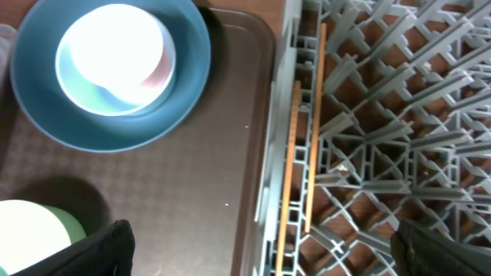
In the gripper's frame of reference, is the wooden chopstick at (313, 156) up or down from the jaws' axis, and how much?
2.3 inches down

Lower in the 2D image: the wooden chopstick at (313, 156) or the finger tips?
the finger tips

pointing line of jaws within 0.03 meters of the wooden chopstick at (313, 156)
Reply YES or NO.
NO

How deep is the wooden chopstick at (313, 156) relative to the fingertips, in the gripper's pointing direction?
roughly 7.3 inches

